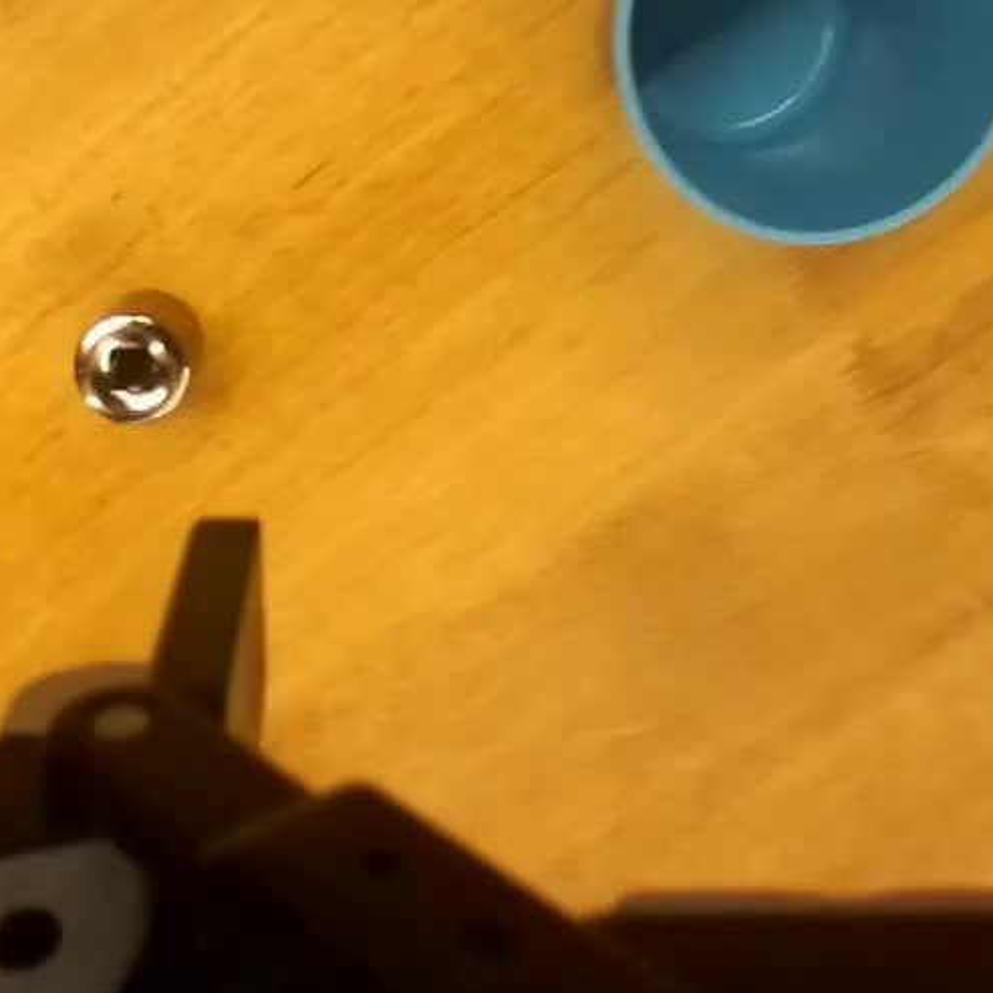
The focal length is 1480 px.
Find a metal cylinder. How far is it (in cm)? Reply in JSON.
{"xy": [133, 369], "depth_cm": 35.5}
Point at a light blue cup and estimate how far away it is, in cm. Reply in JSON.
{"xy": [824, 29], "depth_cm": 34.7}
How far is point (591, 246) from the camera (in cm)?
36.2
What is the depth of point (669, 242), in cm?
36.1
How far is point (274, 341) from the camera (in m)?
0.370
